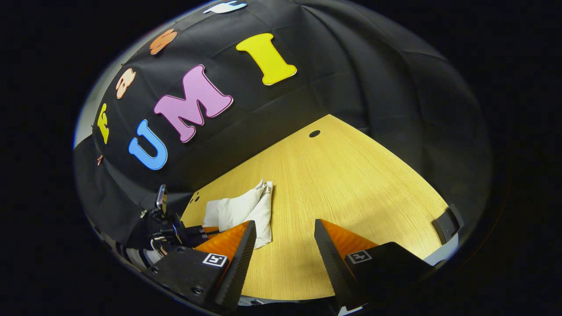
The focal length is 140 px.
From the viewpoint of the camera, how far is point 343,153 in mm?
410

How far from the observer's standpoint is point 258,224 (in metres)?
0.328

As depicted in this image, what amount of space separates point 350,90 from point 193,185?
1.163 metres

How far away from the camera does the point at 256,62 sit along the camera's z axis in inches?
19.81

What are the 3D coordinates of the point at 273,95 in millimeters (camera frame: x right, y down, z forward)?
(-39, -372, 625)

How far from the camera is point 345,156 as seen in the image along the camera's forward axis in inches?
15.59

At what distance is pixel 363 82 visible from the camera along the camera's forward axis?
1.502 feet

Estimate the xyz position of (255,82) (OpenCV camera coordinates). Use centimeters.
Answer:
(-12.5, -43.5, 57.0)

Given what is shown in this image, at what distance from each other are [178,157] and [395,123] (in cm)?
123.1

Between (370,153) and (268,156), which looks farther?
(268,156)

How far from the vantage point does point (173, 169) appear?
74.0 cm

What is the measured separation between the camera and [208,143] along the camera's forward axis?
0.714 m

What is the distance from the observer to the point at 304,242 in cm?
25.2

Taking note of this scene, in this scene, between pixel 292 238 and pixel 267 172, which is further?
pixel 267 172

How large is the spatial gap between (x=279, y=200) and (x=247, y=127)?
1.568 ft

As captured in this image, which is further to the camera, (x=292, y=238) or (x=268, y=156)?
(x=268, y=156)

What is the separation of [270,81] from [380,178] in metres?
0.642

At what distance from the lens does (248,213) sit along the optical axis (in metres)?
0.385

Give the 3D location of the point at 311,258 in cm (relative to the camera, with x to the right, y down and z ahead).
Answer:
(6.0, 21.8, 21.1)

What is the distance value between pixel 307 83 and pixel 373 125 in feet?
1.364

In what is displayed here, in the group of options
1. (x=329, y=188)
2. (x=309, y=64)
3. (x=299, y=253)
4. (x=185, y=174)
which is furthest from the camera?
(x=185, y=174)

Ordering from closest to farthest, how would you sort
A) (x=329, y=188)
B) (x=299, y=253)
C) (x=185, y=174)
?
(x=299, y=253) → (x=329, y=188) → (x=185, y=174)

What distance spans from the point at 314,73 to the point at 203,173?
3.071ft
